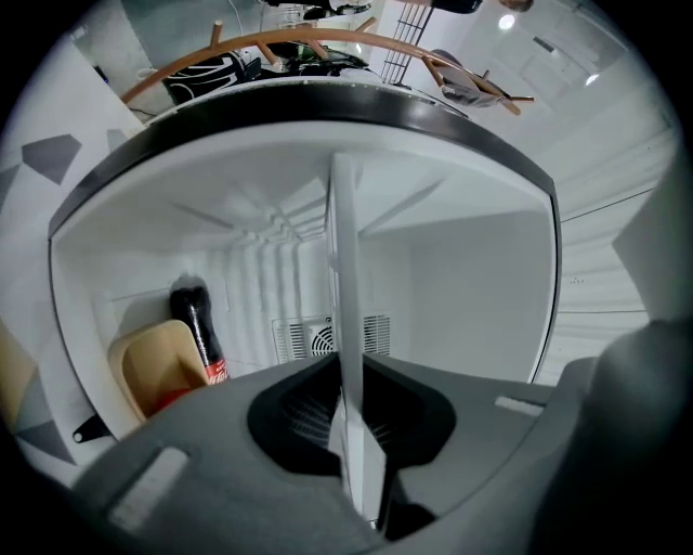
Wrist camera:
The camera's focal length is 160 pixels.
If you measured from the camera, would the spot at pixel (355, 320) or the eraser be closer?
No eraser in view.
